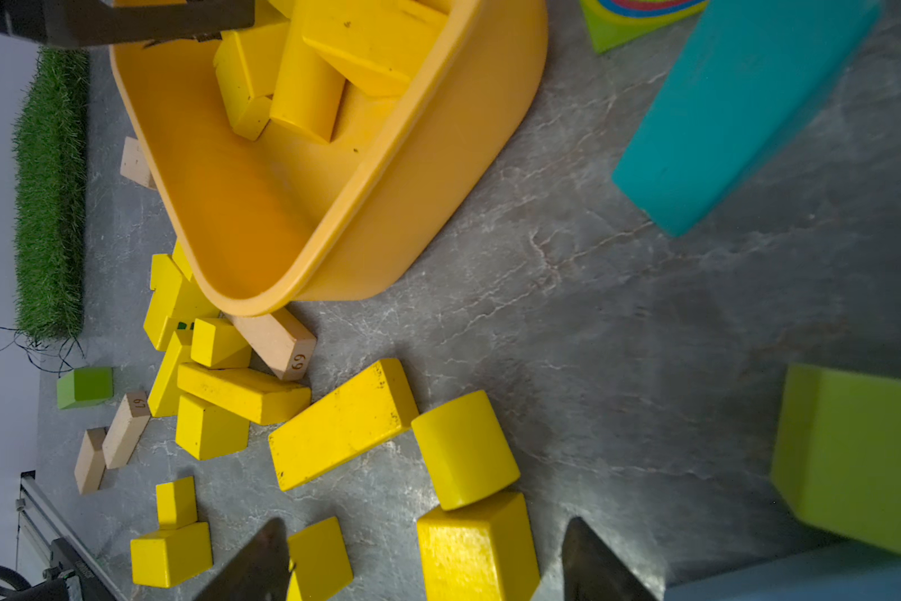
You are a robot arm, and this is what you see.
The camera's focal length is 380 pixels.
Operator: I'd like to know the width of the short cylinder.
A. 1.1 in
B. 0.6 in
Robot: A
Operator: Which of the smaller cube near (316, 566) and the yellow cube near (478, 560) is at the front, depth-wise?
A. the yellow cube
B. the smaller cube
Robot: A
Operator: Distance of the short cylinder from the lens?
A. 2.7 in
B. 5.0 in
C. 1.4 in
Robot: B
